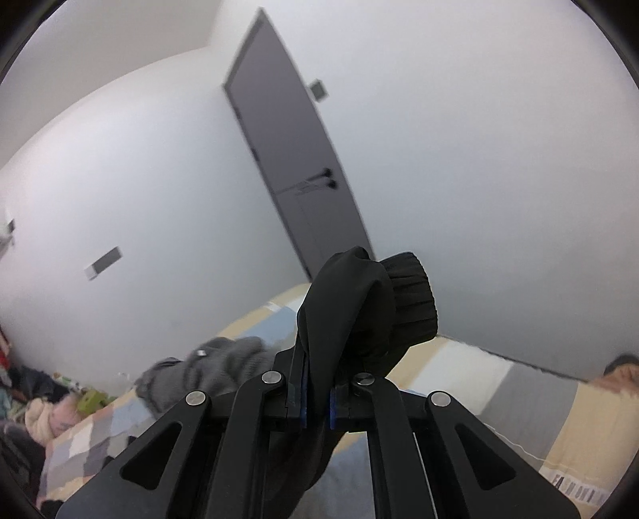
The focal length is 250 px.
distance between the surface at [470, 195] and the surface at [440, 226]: 7.5 inches
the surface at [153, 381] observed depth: 21.1 inches
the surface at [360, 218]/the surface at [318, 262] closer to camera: the surface at [360, 218]
